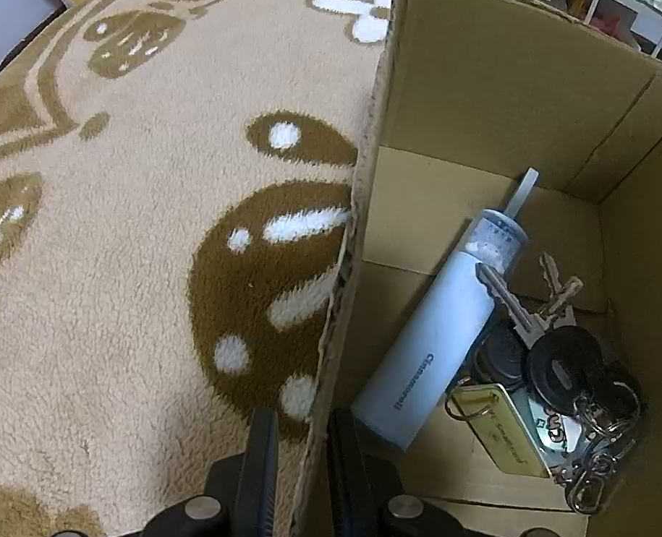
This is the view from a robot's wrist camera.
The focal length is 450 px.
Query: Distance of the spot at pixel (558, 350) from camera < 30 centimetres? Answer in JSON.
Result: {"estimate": true}
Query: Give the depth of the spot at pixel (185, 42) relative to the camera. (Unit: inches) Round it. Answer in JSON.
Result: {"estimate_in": 11}
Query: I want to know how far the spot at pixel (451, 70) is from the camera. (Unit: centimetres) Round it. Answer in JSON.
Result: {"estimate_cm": 17}
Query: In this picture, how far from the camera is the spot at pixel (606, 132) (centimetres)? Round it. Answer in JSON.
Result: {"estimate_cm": 18}
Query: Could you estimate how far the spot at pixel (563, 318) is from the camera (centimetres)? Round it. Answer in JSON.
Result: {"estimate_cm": 17}
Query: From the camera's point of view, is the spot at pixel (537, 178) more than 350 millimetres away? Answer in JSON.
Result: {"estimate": false}
